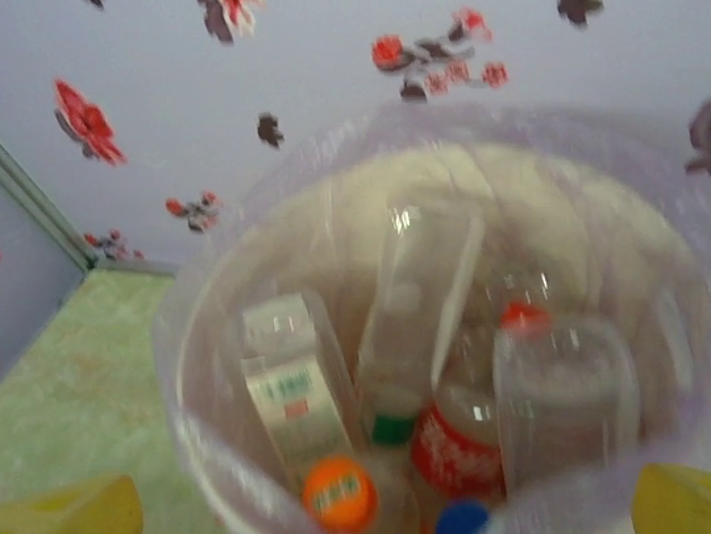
Report the distance the orange-capped plastic bottle at (360, 499) lies ahead of the fingertips along the gripper's heading.
(1) 9.0 cm (2) 14.5 cm
-> 1
Is the bag at (640, 241) beyond where the jaws end up after a 10 cm advance along their pointing direction?
(1) No (2) Yes
-> 2
Left or right: where is the bag at (640, 241) relative to the jaws?
(1) left (2) right
-> 2
How far does the orange-capped plastic bottle at (360, 499) sit to either side of the jaws (centimeters)?
-> left by 0.9 cm
